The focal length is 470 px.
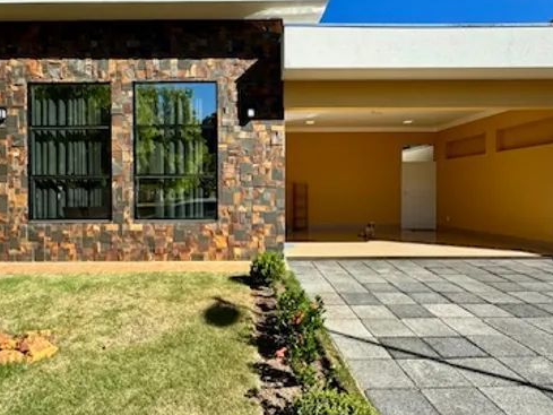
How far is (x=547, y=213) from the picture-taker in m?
10.4

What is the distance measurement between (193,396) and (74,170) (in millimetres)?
5727

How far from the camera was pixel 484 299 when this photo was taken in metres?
6.36

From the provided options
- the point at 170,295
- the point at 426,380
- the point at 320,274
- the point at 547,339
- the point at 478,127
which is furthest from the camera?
the point at 478,127

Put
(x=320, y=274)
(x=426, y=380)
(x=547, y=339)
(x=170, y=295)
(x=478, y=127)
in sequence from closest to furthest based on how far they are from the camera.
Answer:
(x=426, y=380)
(x=547, y=339)
(x=170, y=295)
(x=320, y=274)
(x=478, y=127)

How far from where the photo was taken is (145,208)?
26.5 feet

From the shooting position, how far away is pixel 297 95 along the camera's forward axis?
837 cm

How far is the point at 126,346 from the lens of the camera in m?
4.42

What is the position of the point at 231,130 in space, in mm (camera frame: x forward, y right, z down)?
(8045, -816, -1348)

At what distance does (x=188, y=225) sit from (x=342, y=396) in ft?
19.1

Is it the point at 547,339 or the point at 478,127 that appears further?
the point at 478,127

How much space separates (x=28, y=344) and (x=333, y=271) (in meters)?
4.93

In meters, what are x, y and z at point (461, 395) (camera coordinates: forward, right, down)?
(3.64, 1.36, 1.39)

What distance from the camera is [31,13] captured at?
7.20 metres

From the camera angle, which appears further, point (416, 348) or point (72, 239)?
point (72, 239)

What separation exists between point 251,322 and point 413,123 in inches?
406

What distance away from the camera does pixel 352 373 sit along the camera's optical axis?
3.92m

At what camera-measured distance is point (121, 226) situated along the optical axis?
26.2ft

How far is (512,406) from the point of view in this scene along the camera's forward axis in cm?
350

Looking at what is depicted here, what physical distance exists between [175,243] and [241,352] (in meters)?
4.06

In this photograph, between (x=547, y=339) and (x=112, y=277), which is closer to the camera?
(x=547, y=339)

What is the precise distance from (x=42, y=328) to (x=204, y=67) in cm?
502

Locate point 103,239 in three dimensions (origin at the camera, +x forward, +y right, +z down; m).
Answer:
(7.96, -3.07, 0.55)
